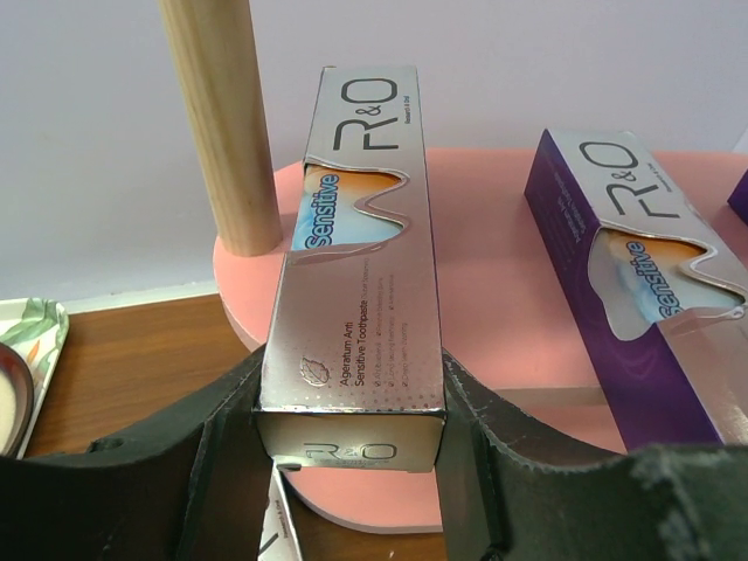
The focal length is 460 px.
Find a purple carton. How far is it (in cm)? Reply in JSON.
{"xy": [656, 289], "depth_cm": 15.5}
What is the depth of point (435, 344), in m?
0.12
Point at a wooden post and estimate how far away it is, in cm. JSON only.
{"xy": [212, 37], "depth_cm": 15.0}
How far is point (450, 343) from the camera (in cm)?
18.2
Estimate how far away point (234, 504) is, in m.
0.10
